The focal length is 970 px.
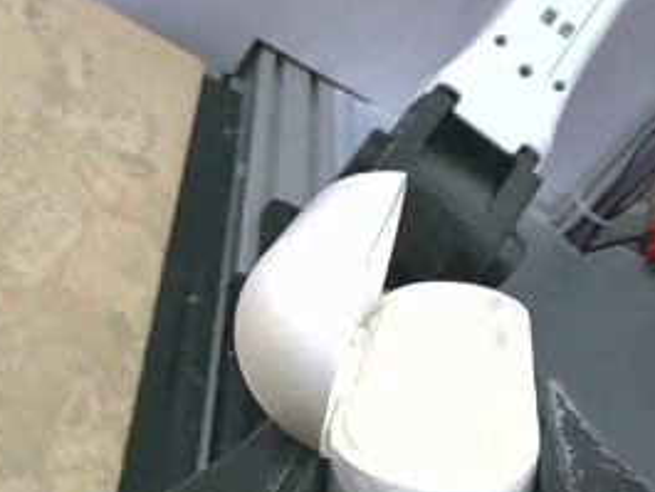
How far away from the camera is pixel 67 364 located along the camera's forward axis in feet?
1.407

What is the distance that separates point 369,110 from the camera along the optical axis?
2.493ft

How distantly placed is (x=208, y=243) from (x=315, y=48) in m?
0.247

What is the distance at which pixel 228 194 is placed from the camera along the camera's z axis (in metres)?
0.587

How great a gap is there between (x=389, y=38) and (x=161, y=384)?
1.220 feet

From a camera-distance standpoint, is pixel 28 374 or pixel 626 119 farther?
pixel 626 119

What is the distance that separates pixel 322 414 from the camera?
107mm

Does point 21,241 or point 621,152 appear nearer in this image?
point 21,241

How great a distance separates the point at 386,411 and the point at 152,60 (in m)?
0.564

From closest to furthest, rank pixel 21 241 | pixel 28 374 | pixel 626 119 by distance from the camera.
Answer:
pixel 28 374, pixel 21 241, pixel 626 119

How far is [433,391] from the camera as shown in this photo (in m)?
0.113

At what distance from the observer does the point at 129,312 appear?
47.2 cm

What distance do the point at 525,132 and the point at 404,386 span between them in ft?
1.091

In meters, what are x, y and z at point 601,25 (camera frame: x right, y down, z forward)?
(0.129, -0.104, 0.439)

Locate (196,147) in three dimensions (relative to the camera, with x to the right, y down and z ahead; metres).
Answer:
(-0.077, -0.060, 0.602)

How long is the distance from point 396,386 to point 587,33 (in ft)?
1.188

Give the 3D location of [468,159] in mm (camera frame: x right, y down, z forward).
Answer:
(63, -38, 425)

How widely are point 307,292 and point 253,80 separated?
24.14 inches

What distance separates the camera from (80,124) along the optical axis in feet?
1.812

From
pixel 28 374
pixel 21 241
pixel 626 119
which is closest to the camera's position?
pixel 28 374

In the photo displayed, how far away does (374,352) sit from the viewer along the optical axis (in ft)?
0.391

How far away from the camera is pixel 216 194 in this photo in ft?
1.901
